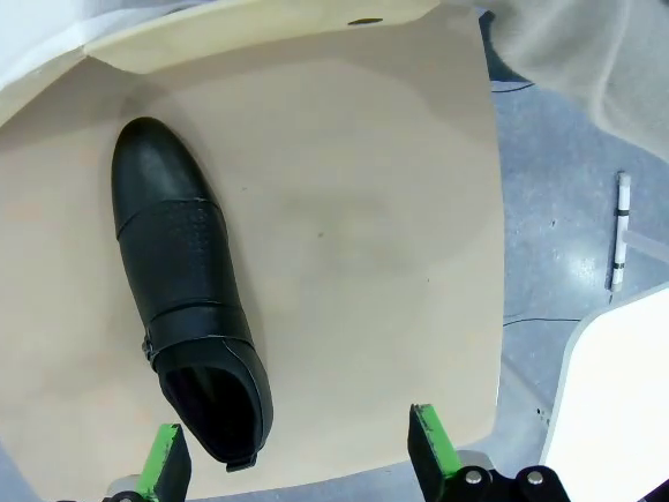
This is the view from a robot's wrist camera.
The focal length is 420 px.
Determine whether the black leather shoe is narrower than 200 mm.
Yes.
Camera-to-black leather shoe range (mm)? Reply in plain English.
Looks like 276 mm.
